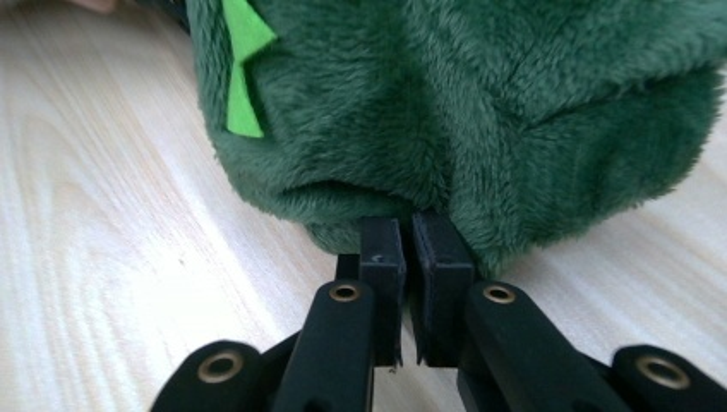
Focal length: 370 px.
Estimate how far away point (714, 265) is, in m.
0.112
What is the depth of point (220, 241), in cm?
13.0
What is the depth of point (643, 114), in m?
0.068
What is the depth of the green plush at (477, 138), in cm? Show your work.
Real size ≈ 10.2 cm
Opposite edges: (211, 138), (703, 138)
Apparent size = 703 − 211 = 492 px
Depth = focal length × real size ÷ apparent size = 370 × 10.2 ÷ 492 = 7.7 cm
